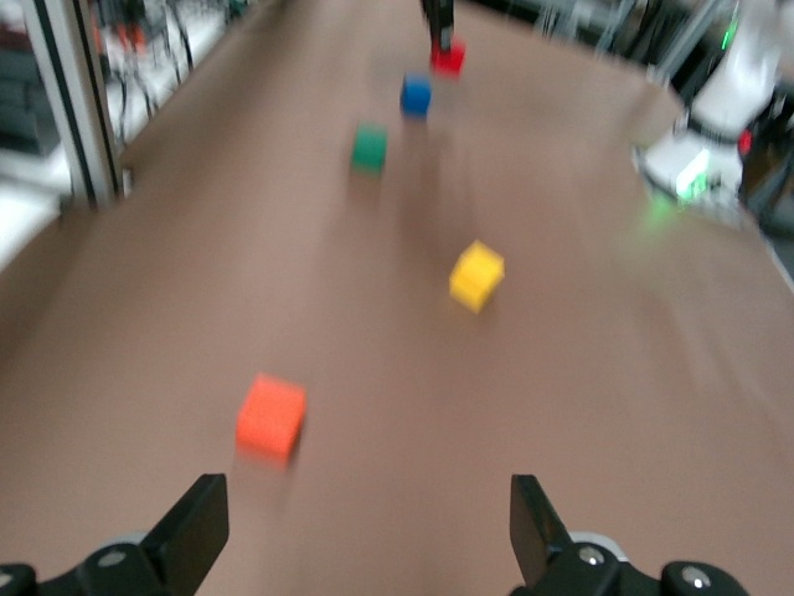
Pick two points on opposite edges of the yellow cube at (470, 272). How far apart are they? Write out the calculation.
Actual size ≈ 5.9 cm
Endpoints: (457, 263), (493, 288)
Size in pixels = sqrt((493 - 457)^2 + (288 - 263)^2) = 44 px
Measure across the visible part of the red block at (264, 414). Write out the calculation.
Actual size ≈ 5.5 cm
Endpoints: (242, 407), (301, 426)
Size in pixels = sqrt((301 - 242)^2 + (426 - 407)^2) = 62 px
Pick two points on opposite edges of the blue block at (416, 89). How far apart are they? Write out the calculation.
Actual size ≈ 7.9 cm
Endpoints: (416, 75), (416, 116)
Size in pixels = 116 - 75 = 41 px
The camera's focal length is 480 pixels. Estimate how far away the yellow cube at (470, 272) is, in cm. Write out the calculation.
Depth = focal length * actual size / size in pixels = 480 * 5.9 / 44 = 64.4 cm
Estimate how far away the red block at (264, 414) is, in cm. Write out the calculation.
Depth = focal length * actual size / size in pixels = 480 * 5.5 / 62 = 42.6 cm
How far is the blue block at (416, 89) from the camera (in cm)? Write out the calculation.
Depth = focal length * actual size / size in pixels = 480 * 7.9 / 41 = 92.5 cm
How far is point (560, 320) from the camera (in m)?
0.69
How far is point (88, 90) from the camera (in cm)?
50.0
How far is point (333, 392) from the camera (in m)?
0.52
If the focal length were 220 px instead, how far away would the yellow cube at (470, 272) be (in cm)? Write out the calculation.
Depth = focal length * actual size / size in pixels = 220 * 5.9 / 44 = 29.5 cm
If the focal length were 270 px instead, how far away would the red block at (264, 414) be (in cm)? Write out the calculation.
Depth = focal length * actual size / size in pixels = 270 * 5.5 / 62 = 24.0 cm
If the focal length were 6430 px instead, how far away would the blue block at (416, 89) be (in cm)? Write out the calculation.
Depth = focal length * actual size / size in pixels = 6430 * 7.9 / 41 = 1239.0 cm
